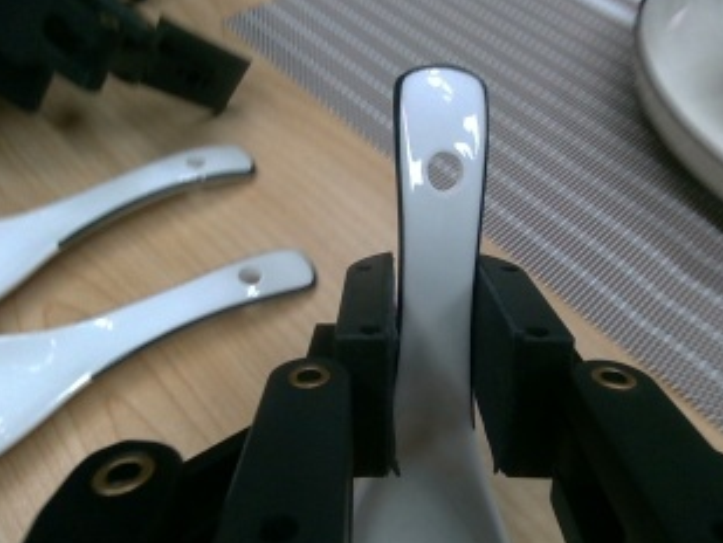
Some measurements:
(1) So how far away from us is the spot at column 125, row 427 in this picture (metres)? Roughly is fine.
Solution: Depth: 0.14 m.
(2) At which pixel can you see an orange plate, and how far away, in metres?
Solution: I can't spot any orange plate.
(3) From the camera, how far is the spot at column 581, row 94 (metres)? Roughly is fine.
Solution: The camera is 0.22 m from the spot at column 581, row 94.
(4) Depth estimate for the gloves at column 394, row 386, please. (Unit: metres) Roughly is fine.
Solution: I can't find the gloves in this picture.
